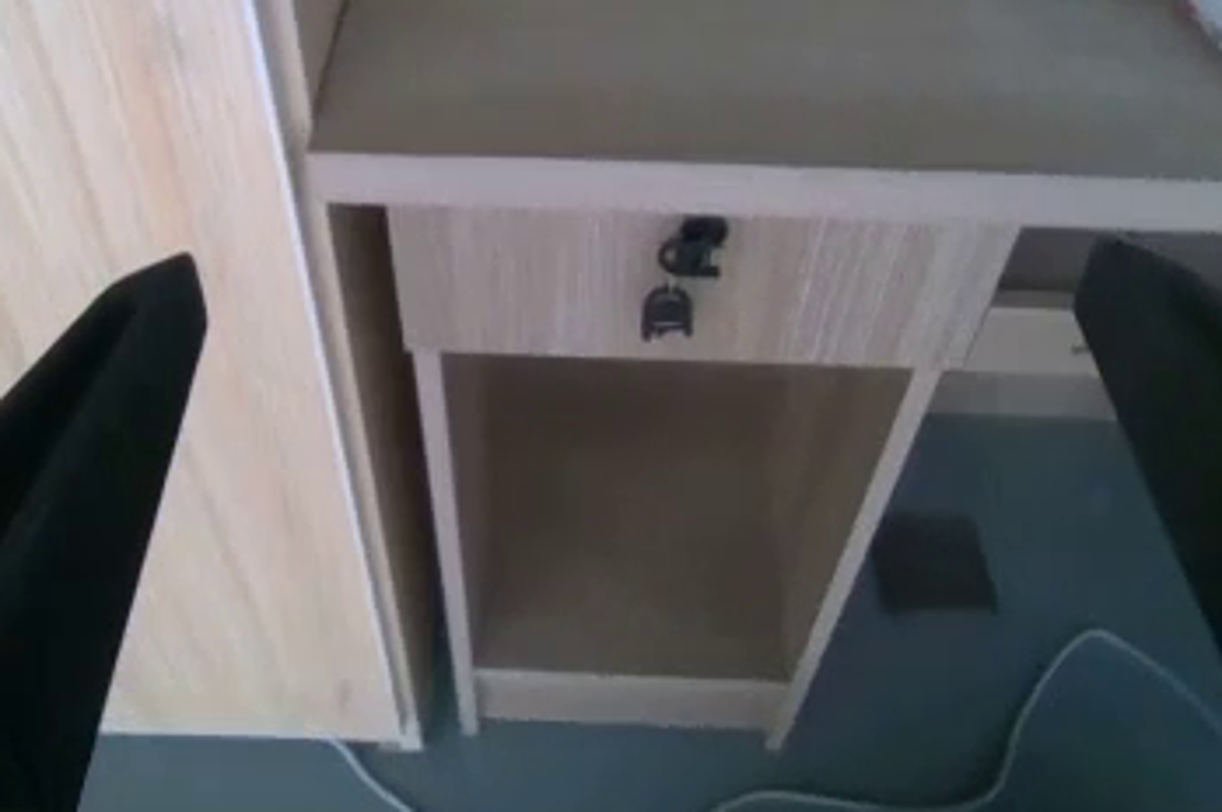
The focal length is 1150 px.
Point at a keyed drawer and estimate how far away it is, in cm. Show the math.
Pixel: (523, 281)
Edge pixels: (398, 278), (986, 298)
Size in pixels = √((986 - 398)² + (298 - 278)²) = 588 px
Actual size ≈ 28.8 cm
Depth = focal length × actual size / size in pixels = 1150 × 28.8 / 588 = 56.3 cm
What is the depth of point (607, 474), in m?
1.060
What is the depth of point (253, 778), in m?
0.999
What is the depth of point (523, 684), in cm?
96.4
